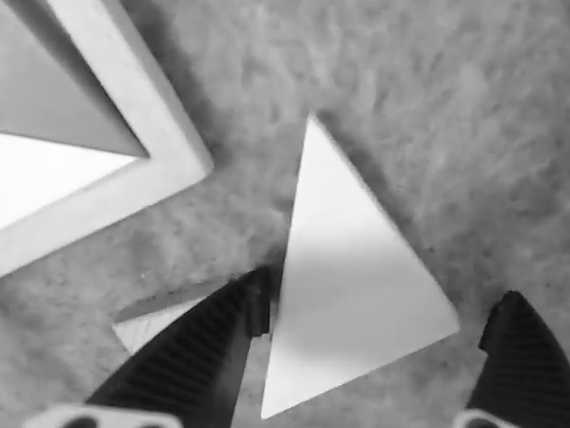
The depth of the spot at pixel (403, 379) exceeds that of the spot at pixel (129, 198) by 3 centimeters.
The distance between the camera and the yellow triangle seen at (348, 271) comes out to 10 centimeters.
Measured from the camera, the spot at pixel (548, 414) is 8 centimeters away.
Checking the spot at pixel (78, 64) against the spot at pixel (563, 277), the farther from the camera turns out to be the spot at pixel (563, 277).
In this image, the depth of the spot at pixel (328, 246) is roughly 10 centimeters.
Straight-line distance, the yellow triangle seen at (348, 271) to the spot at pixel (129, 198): 5 centimeters.
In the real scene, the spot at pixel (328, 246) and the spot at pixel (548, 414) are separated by 5 centimeters, point to point.
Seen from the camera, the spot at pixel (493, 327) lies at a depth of 10 centimeters.
